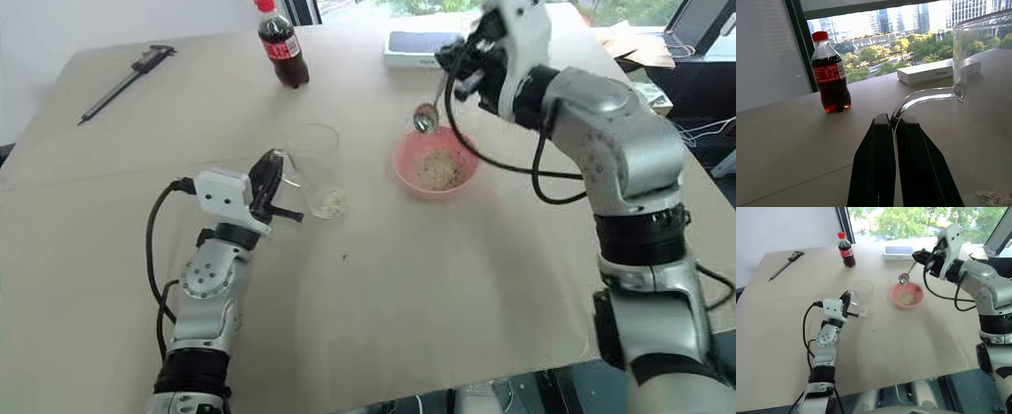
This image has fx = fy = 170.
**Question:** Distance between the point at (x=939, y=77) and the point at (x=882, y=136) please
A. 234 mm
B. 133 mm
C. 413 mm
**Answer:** C

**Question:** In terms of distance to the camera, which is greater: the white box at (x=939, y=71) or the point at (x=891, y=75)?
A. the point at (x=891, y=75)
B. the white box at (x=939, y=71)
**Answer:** A

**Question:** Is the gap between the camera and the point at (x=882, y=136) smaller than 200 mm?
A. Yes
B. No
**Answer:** A

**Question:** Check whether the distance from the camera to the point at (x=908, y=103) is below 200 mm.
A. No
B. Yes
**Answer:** B

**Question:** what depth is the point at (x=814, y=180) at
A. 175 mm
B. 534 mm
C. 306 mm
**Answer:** A

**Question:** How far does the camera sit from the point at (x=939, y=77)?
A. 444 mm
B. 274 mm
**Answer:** A

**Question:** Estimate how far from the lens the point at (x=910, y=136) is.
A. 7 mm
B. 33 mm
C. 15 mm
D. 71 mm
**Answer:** D

